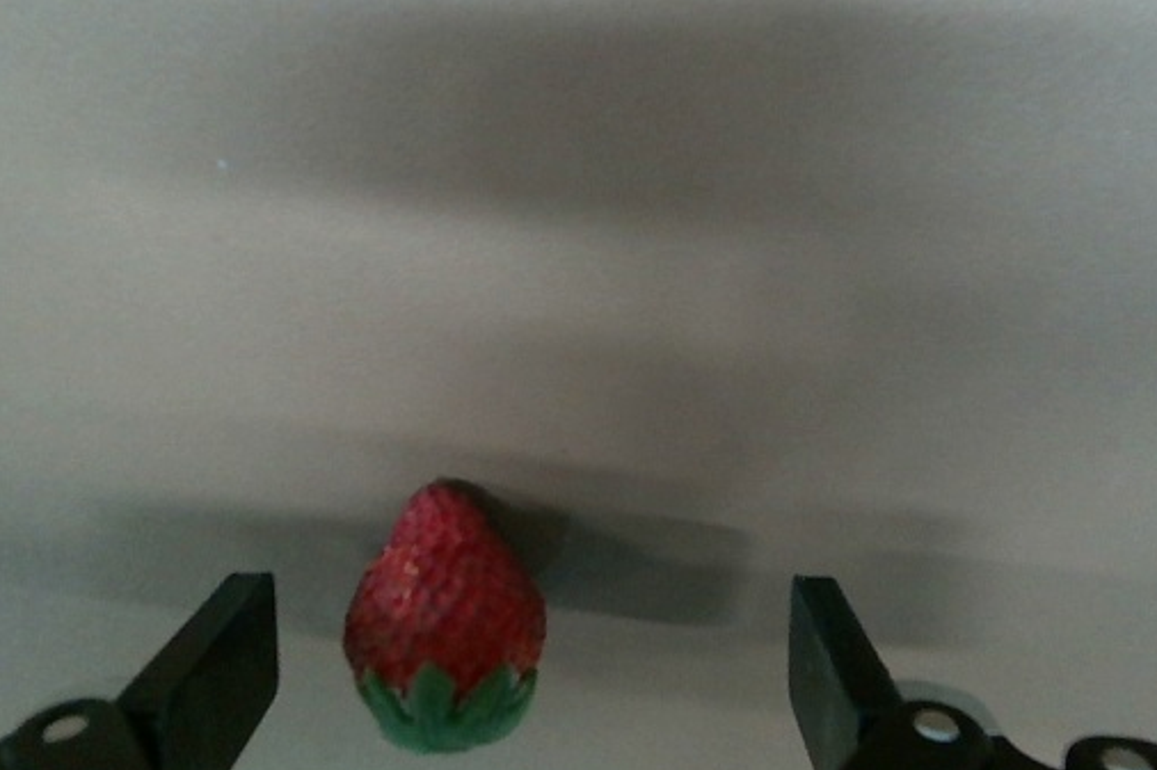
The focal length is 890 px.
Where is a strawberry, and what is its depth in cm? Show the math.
Position in the image: (449, 618)
Endpoints: (386, 544), (506, 733)
Span in pixels = sqrt((506 - 386)**2 + (733 - 544)**2) = 224 px
Real span ~ 3.5 cm
Distance from the camera = focal length * real span / span in pixels = 890 * 3.5 / 224 = 13.9 cm
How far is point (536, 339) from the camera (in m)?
0.14
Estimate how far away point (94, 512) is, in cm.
15.6
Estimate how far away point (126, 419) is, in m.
0.15
